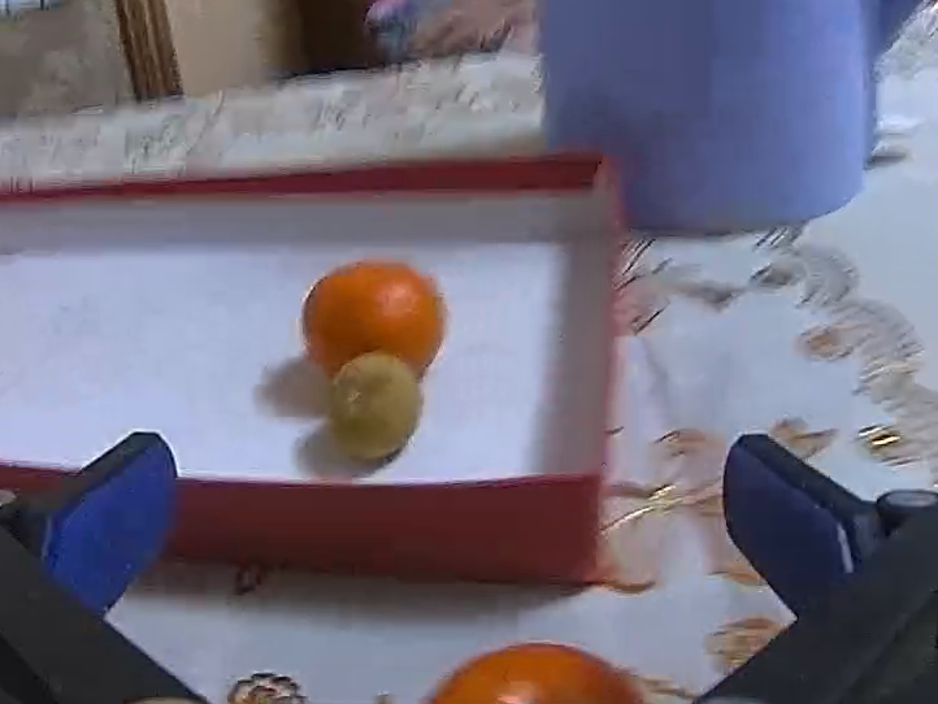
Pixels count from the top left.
Choose which is wider in reality, the small brownish-yellow fruit located at (372, 416) or the kettle. -> the kettle
Say right or left: which way should the kettle move to be centred horizontally in this photo? -> left
Direction in the image for moving the small brownish-yellow fruit located at (372, 416) to the orange located at (372, 304)? Answer up or down. -> up
If someone slid the small brownish-yellow fruit located at (372, 416) over to the kettle, would it travel up or down in the frame? -> up
Which way must the kettle move to reach the small brownish-yellow fruit located at (372, 416), left or right? -> left
From the viewpoint of the camera, is the orange located at (372, 304) to the right or left of the kettle? -> left
